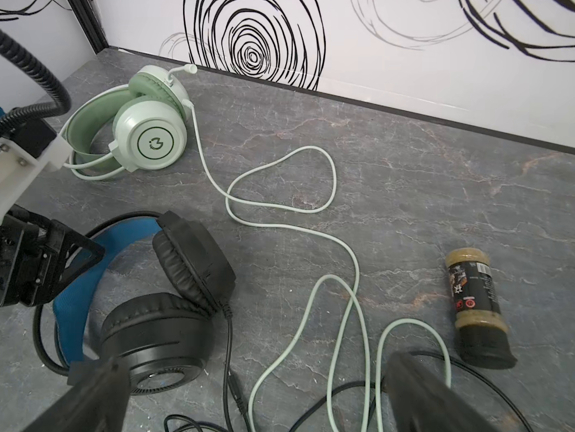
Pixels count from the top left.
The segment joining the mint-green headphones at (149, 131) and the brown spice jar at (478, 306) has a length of 42.9 centimetres.
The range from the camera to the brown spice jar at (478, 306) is 29.2 centimetres.
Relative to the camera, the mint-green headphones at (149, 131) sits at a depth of 36.4 centimetres.
